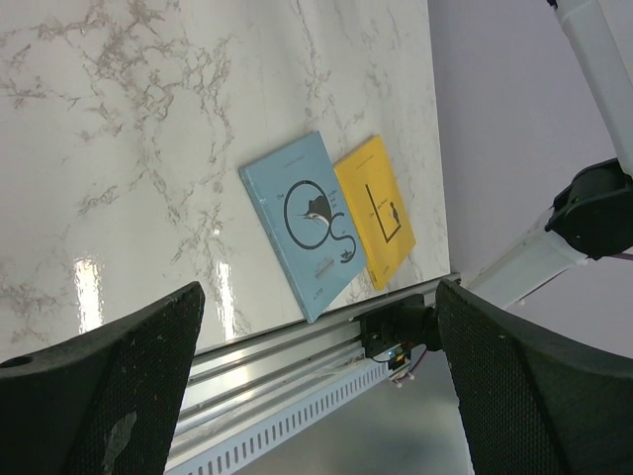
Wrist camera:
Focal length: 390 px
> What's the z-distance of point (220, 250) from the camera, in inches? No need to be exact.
About 17 inches from the camera.
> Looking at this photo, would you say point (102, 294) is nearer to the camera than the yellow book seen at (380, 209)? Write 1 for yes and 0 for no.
1
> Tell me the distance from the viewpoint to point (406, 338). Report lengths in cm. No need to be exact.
Roughly 63 centimetres from the viewpoint.
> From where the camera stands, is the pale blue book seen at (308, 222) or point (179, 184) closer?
It looks like point (179, 184) is nearer.
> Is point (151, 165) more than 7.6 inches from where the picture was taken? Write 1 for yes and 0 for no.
1
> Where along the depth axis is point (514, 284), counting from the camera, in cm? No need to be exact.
The depth is 47 centimetres.
